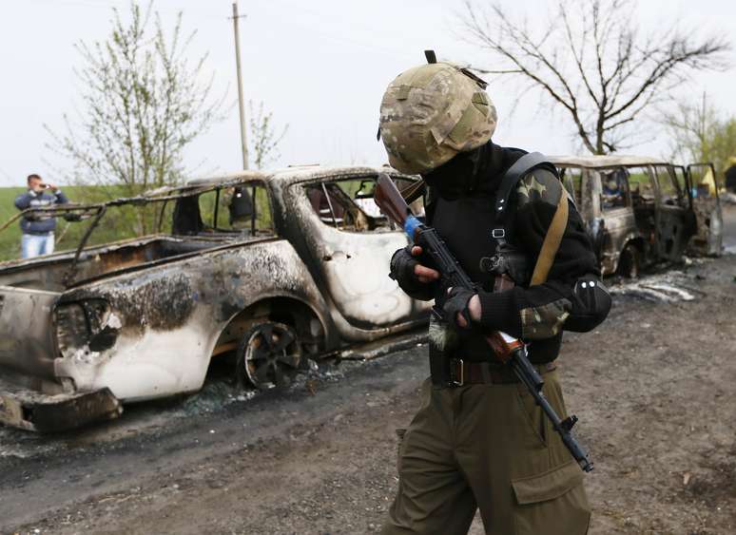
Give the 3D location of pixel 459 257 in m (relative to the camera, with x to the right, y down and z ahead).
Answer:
(0.27, -0.03, 2.15)

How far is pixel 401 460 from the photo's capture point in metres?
2.22

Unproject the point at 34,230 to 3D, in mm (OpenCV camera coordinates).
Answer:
(-4410, -491, 9570)

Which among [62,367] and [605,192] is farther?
[605,192]

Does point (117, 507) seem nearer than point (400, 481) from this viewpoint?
No

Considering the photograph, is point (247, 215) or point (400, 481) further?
point (247, 215)

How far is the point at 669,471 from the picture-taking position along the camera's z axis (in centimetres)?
380

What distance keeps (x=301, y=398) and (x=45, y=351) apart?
1.71 m

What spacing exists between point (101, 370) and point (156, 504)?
3.46 feet

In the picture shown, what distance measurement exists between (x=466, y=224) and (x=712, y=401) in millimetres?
3557

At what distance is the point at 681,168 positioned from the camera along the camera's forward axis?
10.1 metres

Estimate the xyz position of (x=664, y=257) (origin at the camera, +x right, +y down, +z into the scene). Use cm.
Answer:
(402, -14, 981)

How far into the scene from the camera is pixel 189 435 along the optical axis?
14.7ft

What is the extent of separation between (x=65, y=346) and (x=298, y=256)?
5.75 feet

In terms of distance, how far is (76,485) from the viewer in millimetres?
3863

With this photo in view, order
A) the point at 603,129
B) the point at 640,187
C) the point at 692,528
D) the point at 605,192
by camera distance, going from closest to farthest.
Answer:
the point at 692,528 → the point at 605,192 → the point at 640,187 → the point at 603,129

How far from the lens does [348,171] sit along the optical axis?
5.78 meters

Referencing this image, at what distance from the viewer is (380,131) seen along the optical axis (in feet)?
7.04

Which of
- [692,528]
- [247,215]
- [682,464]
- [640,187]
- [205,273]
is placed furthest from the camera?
[640,187]

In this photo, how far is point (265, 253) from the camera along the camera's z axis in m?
5.12

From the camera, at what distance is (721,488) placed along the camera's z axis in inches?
141

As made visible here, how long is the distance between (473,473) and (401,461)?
0.26 meters

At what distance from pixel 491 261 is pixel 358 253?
3615mm
